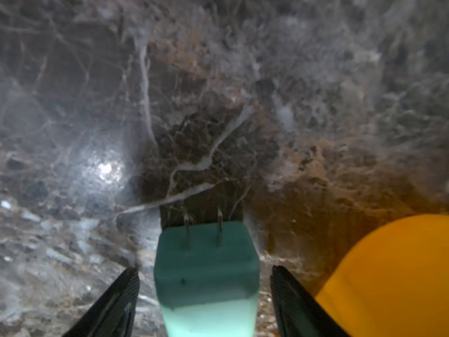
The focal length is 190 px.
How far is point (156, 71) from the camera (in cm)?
6.9
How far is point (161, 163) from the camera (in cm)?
8.1
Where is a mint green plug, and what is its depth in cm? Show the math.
Position in the image: (205, 276)
Endpoints: (154, 276), (259, 276)
Apparent span = 259 - 154 = 105 px
Actual span: about 4.0 cm
Depth = focal length * actual span / apparent span = 190 * 4.0 / 105 = 7.2 cm
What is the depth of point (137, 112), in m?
0.073
